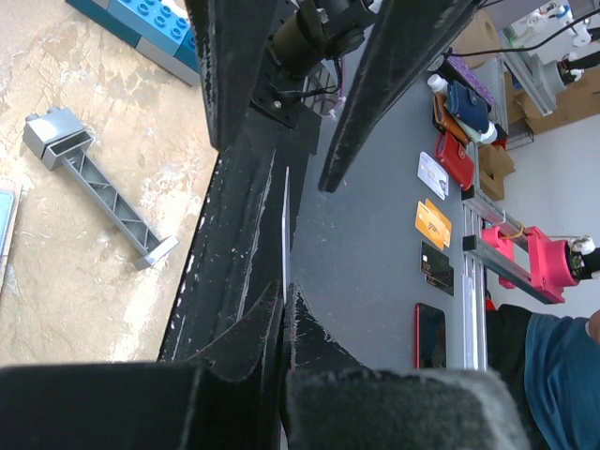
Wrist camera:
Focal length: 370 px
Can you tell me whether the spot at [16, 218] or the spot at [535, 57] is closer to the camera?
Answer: the spot at [16, 218]
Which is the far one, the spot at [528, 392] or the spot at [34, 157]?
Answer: the spot at [528, 392]
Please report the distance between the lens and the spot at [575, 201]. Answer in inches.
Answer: 93.2in
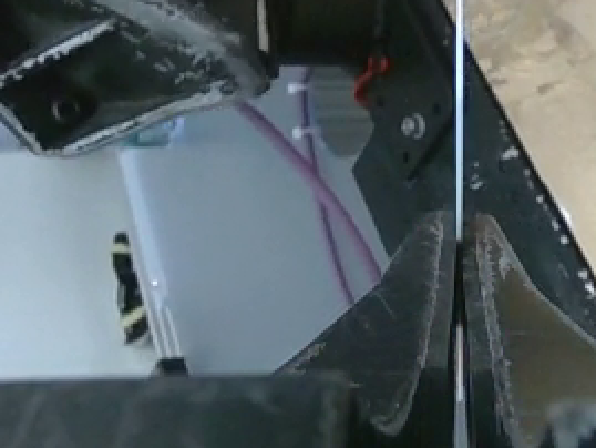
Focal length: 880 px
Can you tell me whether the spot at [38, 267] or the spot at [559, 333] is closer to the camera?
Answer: the spot at [559, 333]
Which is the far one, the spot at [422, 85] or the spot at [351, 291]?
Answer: the spot at [351, 291]
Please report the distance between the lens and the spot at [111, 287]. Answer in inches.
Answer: 109.2in
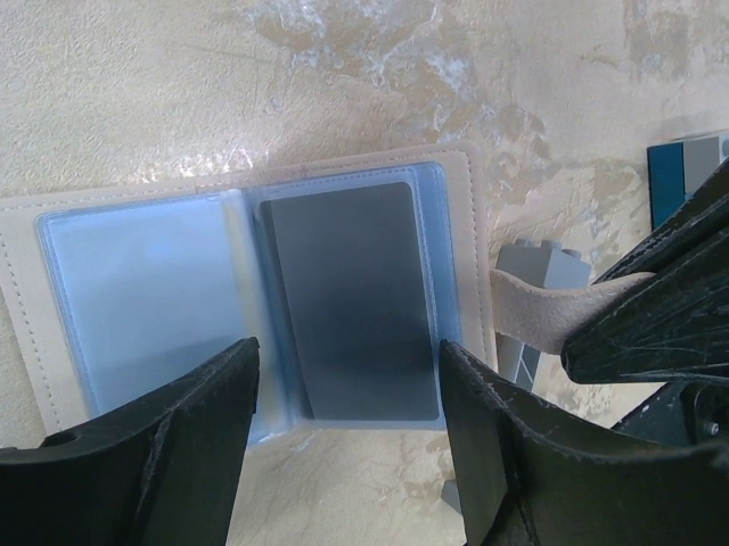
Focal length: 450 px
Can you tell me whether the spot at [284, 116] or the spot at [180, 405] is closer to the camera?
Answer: the spot at [180, 405]
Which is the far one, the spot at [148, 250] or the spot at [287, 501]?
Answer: the spot at [287, 501]
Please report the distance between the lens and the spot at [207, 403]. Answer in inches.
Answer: 3.9in
